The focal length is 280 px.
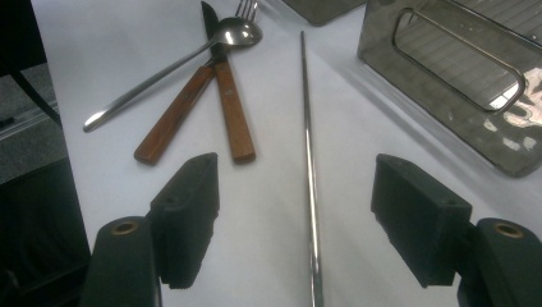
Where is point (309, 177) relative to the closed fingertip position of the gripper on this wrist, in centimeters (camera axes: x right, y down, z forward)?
(1.8, 0.7, 7.3)

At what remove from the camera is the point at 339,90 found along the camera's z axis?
22.4cm

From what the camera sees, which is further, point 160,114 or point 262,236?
point 160,114

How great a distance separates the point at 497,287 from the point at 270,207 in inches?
5.19

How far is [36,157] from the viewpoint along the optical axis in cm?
103.5

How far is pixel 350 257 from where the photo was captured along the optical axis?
6.19 inches

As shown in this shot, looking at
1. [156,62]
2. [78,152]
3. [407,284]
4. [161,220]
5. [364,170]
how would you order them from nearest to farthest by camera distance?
[161,220], [407,284], [364,170], [78,152], [156,62]

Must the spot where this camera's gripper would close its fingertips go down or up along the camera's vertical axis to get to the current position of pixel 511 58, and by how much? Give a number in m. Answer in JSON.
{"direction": "up", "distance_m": 0.056}

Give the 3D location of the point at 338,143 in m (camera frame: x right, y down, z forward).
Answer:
(0.048, -0.008, 0.197)

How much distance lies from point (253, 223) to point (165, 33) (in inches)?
8.68

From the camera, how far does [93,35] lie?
0.950 feet

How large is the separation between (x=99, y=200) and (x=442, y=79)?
0.24 m

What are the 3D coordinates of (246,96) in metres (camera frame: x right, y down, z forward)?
(-0.020, -0.048, 0.228)

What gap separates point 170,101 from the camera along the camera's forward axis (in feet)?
0.76

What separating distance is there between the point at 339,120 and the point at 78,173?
7.73 inches

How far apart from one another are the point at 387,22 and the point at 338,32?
7.6 cm

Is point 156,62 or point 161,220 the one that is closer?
point 161,220

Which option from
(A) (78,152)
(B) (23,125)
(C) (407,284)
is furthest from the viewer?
(B) (23,125)

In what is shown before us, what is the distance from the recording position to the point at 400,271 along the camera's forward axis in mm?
152

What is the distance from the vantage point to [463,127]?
0.18m

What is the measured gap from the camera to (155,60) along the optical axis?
0.26 metres

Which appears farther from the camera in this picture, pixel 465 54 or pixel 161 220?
pixel 465 54

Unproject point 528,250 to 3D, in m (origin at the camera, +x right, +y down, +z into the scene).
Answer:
(0.055, 0.020, 0.058)

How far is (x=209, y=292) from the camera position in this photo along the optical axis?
0.15 metres

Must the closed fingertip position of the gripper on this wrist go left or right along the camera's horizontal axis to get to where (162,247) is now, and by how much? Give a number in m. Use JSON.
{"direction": "left", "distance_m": 0.036}

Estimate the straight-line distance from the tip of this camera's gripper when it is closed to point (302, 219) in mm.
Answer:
68
